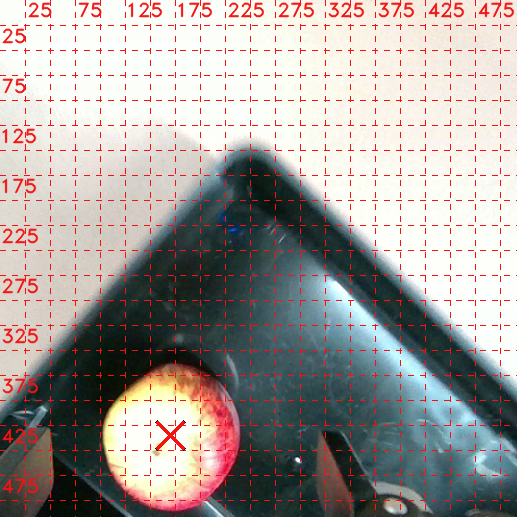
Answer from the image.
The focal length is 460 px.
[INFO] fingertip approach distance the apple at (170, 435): 5.9 centimeters
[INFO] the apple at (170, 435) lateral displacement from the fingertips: left: 1.1 centimeters
